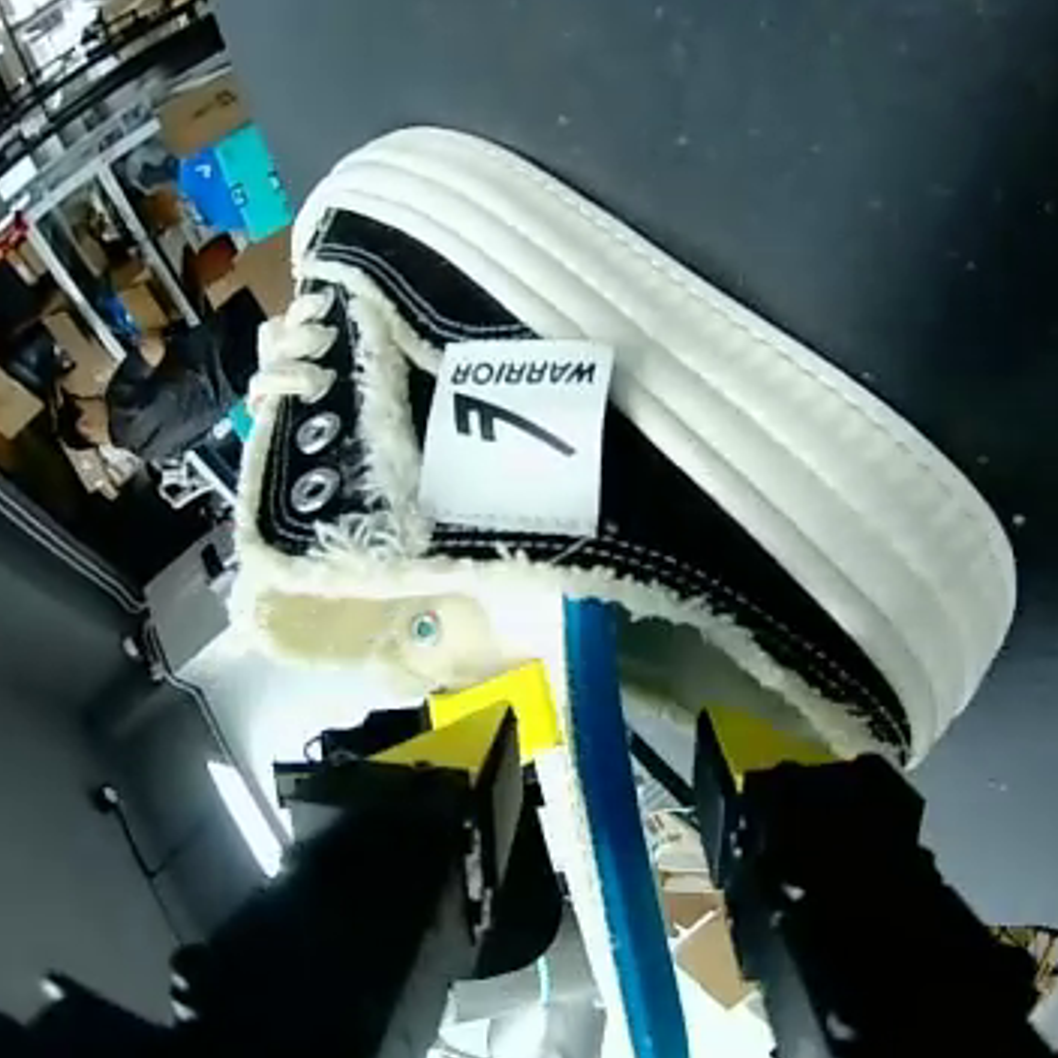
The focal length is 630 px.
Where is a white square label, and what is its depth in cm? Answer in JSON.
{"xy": [512, 449], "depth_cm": 11.5}
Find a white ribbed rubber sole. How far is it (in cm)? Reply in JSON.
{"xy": [846, 494], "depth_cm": 9.9}
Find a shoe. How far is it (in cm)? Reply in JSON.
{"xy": [813, 575], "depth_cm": 9.6}
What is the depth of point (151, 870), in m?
2.214
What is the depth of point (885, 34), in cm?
6.1
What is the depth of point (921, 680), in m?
0.090
